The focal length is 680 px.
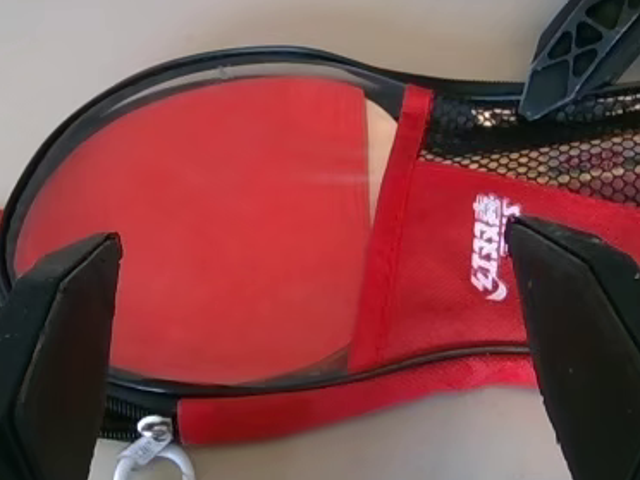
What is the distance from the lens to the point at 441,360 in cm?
22.5

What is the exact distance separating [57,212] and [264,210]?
90mm

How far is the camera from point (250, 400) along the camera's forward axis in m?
0.222

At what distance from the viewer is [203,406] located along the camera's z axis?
223 millimetres

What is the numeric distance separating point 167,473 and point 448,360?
9.9 centimetres

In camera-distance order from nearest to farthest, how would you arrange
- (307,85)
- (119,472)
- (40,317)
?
(40,317) < (119,472) < (307,85)

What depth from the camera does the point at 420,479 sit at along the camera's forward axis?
21.4 centimetres

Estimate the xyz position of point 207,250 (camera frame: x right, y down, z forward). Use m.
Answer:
(-0.044, 0.004, 0.264)

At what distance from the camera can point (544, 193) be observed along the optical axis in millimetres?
248

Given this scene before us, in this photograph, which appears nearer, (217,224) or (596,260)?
(596,260)

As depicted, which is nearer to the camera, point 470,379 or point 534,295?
point 534,295

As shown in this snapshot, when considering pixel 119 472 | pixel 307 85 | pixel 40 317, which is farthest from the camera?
pixel 307 85

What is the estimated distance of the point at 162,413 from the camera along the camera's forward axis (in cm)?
22.6

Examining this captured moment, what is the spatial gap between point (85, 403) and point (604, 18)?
0.787ft

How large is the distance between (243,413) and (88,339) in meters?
0.126

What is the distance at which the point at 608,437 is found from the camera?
9.0 cm

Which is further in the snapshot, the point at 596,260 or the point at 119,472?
the point at 119,472

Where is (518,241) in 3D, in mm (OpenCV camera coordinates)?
(35, 0, 122)

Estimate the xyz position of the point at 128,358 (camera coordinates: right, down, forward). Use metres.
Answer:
(-0.069, 0.043, 0.240)

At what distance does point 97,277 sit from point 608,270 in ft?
0.259

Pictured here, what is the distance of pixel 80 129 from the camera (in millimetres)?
305

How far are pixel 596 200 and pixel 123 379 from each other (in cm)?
17.6

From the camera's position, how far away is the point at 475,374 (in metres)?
0.224
